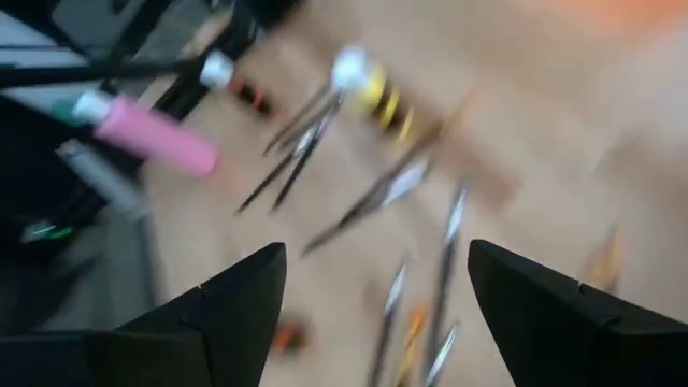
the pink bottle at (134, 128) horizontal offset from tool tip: Left: 258 mm.
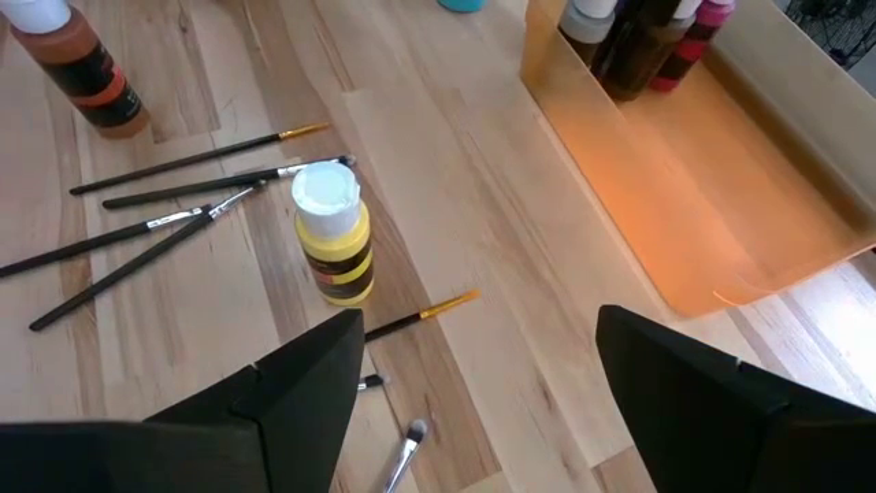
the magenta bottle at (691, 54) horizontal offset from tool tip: Right: 179 mm.
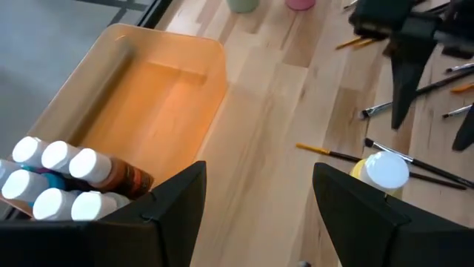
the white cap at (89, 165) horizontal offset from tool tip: Left: 139 mm.
